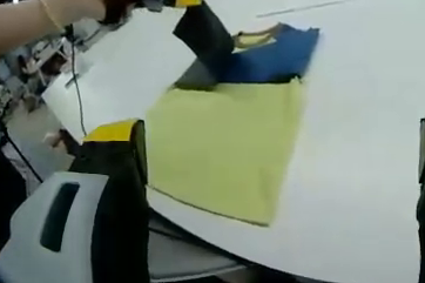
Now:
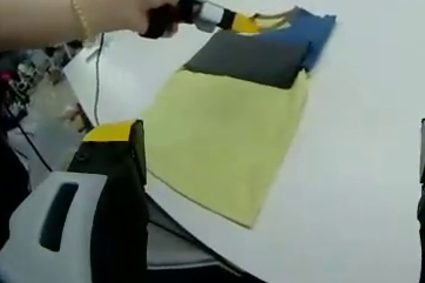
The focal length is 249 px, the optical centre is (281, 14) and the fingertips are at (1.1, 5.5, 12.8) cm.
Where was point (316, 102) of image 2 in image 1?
[312, 106]
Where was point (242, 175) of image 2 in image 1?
[250, 179]
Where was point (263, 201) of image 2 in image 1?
[277, 200]
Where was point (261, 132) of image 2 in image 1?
[262, 137]
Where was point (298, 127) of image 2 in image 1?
[299, 129]
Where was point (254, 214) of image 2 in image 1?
[269, 212]
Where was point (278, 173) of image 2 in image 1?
[286, 172]
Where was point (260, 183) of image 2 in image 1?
[271, 184]
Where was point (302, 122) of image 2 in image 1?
[301, 125]
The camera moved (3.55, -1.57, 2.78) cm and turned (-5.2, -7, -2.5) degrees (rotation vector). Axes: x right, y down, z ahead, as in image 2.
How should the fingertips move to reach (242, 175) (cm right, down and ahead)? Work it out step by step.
In image 1: (250, 179)
Lens distortion: noticeable, but triangulation still works here
Corrected for the turn = (250, 179) rotated by (5.2, 7, 2.5) degrees = (275, 146)
Shift in x = 275 - 242 = 33 px
Pixels from centre = 275 - 281 = -6 px
Depth = (focal length × move right - pixels from centre × move ahead) / shift = (249 × 3.55 - (-6) × 2.78) / 33 = (883.95 - (-16.68)) / 33 = 900.63 / 33 = 27.3 cm
Right of the camera ≈ -5.1 cm
Down from the camera ≈ 21.1 cm
Offset = (right, down, depth) - fingertips = (-5.1, 21.1, 27.3) - (1.1, 5.5, 12.8) = (-6.2, 15.6, 14.5) cm
Is that point where the fingertips would close? no
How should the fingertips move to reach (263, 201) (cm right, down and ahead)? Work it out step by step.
In image 1: (277, 200)
Lens distortion: noticeable, but triangulation still works here
Corrected for the turn = (277, 200) rotated by (5.2, 7, 2.5) degrees = (300, 168)
Shift in x = 300 - 263 = 37 px
Pixels from centre = 300 - 281 = 19 px
Depth = (focal length × move right - pixels from centre × move ahead) / shift = (249 × 3.55 - 19 × 2.78) / 37 = (883.95 - 52.82) / 37 = 831.13 / 37 = 22.5 cm
Right of the camera ≈ -2.0 cm
Down from the camera ≈ 21.4 cm
Offset = (right, down, depth) - fingertips = (-2.0, 21.4, 22.5) - (1.1, 5.5, 12.8) = (-3.1, 15.9, 9.7) cm
Is that point where the fingertips would close? no
